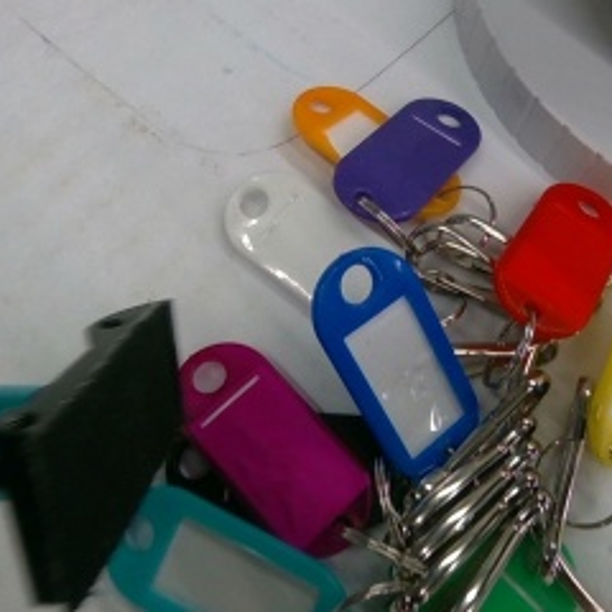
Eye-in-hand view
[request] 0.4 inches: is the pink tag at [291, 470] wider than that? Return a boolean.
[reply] true
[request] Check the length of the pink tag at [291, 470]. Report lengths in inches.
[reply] 2
